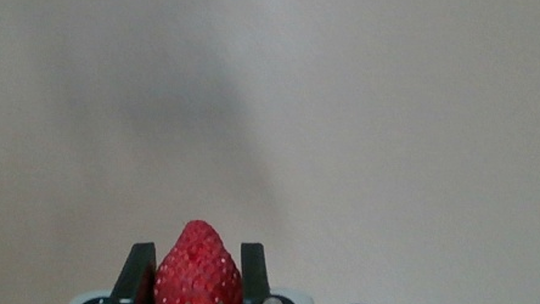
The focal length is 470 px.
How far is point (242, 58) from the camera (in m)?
0.320
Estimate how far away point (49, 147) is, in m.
0.315
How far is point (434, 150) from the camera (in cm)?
29.4
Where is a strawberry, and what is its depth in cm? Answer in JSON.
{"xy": [198, 297], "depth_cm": 13.2}
